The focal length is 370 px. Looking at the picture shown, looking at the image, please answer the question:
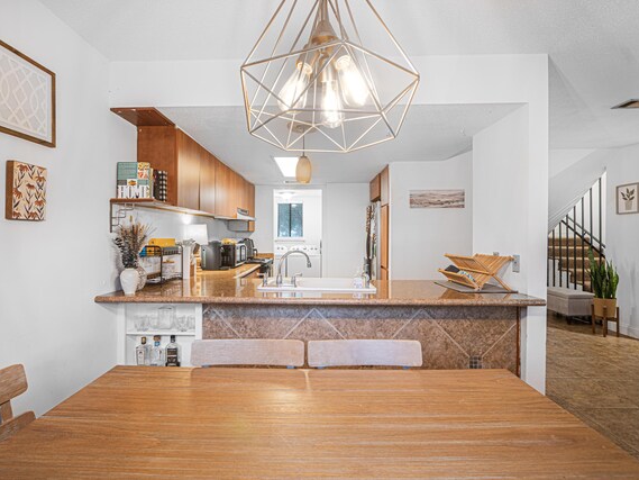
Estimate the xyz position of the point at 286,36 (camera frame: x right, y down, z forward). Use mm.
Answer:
(-182, -1138, 2070)

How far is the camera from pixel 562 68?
2.40m

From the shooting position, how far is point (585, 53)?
7.20ft

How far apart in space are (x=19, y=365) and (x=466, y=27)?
2.47 metres

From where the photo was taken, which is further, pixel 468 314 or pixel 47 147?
pixel 468 314

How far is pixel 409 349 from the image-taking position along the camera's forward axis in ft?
5.08

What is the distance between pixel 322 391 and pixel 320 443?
298 millimetres

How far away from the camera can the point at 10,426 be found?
3.67 ft

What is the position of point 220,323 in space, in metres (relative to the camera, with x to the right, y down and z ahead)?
(-0.62, 0.52, 2.31)

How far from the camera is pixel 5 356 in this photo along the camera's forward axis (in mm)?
1607

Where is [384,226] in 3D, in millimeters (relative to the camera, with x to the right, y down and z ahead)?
(840, -172, 4743)

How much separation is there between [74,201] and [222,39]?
1.22m

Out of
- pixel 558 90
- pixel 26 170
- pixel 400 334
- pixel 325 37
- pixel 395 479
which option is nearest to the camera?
pixel 395 479

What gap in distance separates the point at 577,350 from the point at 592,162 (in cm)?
257

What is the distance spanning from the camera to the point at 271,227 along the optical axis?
623 cm

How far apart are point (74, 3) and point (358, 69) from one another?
164cm

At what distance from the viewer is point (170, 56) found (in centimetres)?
232

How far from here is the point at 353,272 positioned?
612cm

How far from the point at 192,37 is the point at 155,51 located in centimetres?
32

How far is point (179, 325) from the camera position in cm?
235

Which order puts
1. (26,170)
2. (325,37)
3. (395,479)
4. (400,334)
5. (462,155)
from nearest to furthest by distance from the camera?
(395,479)
(325,37)
(26,170)
(400,334)
(462,155)

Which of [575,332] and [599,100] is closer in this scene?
[599,100]

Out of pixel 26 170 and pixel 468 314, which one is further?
pixel 468 314
